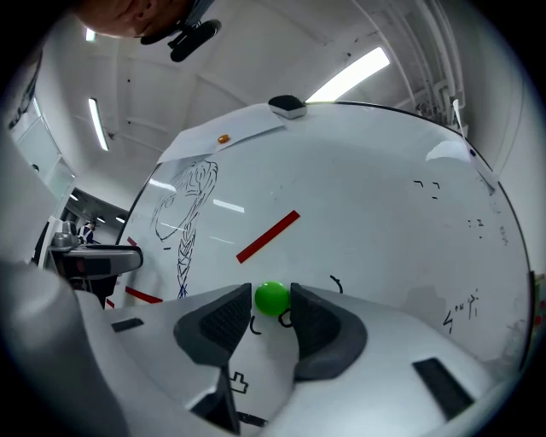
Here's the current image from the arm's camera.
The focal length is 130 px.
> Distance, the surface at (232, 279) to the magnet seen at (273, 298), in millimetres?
45 mm
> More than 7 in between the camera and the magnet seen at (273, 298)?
no
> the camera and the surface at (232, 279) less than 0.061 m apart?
no
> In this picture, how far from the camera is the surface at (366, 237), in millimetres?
110 mm
